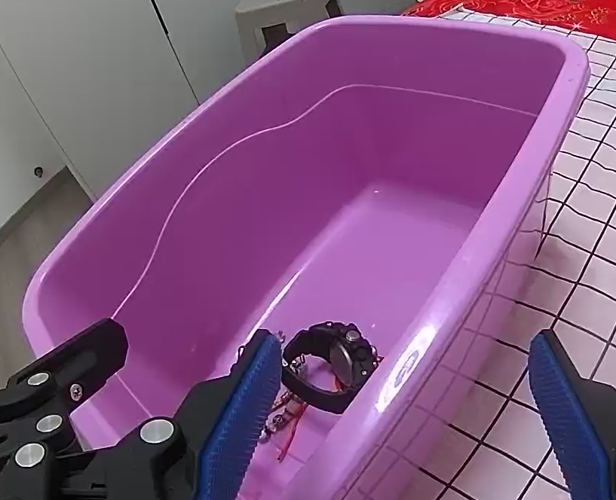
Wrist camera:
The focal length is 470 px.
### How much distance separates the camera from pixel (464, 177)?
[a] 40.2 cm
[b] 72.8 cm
a

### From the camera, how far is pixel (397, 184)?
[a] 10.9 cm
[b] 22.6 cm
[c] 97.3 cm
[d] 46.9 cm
d

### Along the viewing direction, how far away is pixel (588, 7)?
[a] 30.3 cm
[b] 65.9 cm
b

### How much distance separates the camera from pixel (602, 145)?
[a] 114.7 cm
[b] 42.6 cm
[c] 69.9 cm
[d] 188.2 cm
b

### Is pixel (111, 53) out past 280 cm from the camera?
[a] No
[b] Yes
a

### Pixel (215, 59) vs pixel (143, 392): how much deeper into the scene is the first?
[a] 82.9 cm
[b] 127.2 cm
b

